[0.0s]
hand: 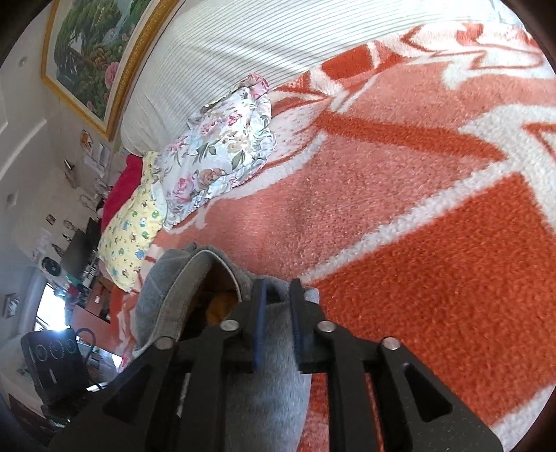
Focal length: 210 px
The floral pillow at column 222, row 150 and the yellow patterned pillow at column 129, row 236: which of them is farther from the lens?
Of the floral pillow at column 222, row 150 and the yellow patterned pillow at column 129, row 236, the one farther from the camera is the yellow patterned pillow.

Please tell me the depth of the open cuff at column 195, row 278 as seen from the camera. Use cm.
The depth of the open cuff at column 195, row 278 is 13.8 centimeters.

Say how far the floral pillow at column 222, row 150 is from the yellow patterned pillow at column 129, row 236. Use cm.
Straight-line distance, the floral pillow at column 222, row 150 to the yellow patterned pillow at column 129, row 236: 44.9 centimeters.

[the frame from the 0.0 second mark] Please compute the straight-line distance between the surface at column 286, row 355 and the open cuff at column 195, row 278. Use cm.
The 3D distance between the surface at column 286, row 355 and the open cuff at column 195, row 278 comes to 8.0 centimeters.

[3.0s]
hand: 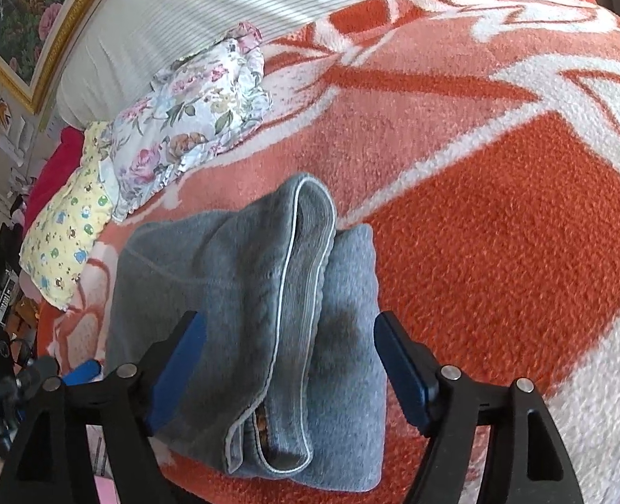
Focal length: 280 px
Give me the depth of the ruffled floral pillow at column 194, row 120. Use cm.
The z-distance from the camera to the ruffled floral pillow at column 194, row 120 is 42.7 centimeters.

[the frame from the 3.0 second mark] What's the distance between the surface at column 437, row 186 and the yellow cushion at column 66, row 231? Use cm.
The distance of the surface at column 437, row 186 from the yellow cushion at column 66, row 231 is about 73.1 centimeters.

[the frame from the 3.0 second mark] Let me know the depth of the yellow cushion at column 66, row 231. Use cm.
The camera's distance to the yellow cushion at column 66, row 231 comes out to 48.5 centimeters.

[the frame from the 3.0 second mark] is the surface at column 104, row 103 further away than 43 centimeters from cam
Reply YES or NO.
YES

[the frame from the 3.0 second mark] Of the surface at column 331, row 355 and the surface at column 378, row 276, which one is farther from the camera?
Between the surface at column 378, row 276 and the surface at column 331, row 355, the greater distance from the camera belongs to the surface at column 378, row 276.

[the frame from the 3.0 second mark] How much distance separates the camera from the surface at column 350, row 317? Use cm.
The z-distance from the camera to the surface at column 350, row 317 is 13.9 centimeters.

